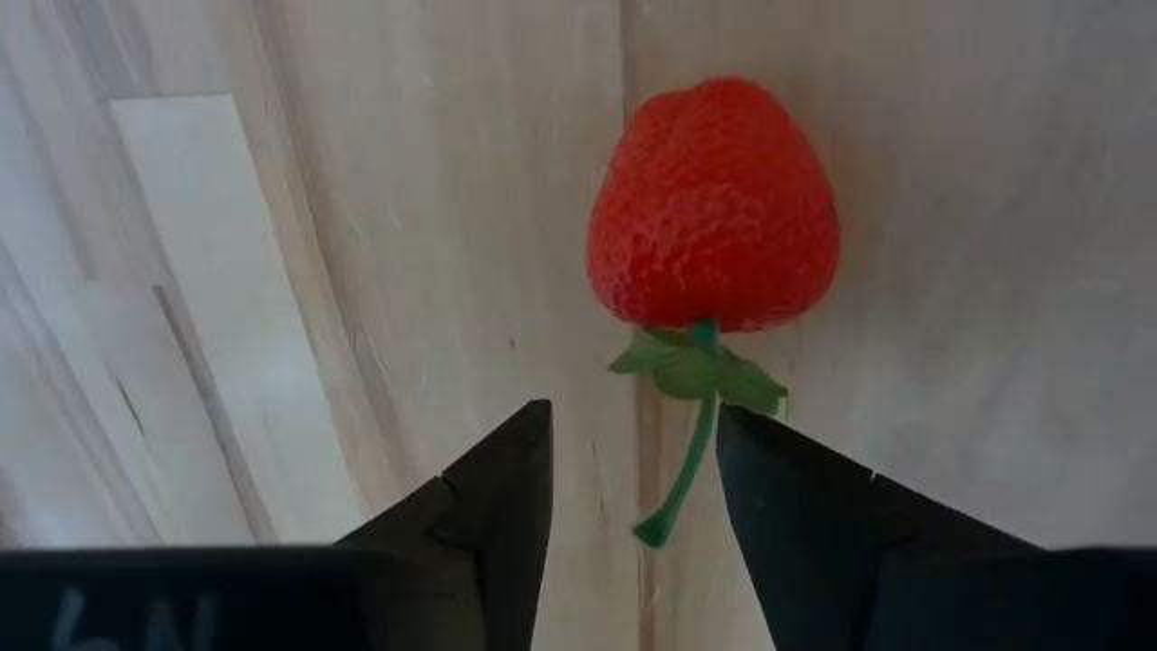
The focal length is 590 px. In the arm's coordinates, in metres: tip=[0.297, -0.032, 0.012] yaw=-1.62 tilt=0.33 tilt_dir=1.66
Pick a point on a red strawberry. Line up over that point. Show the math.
Red strawberry: at (713, 205)
Going straight down, the gripper lands at: (666, 370)
Gap right in the picture ≈ 0.012 m
Gap up in the picture ≈ 0.045 m
Picture right, in the arm's axes = (cos(yaw), sin(yaw)) = (cos(-1.62), sin(-1.62)) = (-0.049, -0.999)
Picture up, in the arm's axes = (-sin(yaw), cos(yaw)) = (0.999, -0.049)
Move = gap right × picture right + gap up × picture up = 0.012 × (-0.049, -0.999) + 0.045 × (0.999, -0.049) = (0.044, -0.014) m
New position = tip + move = (0.297, -0.032) + (0.044, -0.014) = (0.341, -0.046) m
Length of the move = √(0.044² + (-0.014)²) = 0.046 m
Lined up before the move (within 0.02 m)? 0.046 ≥ 0.02, so no
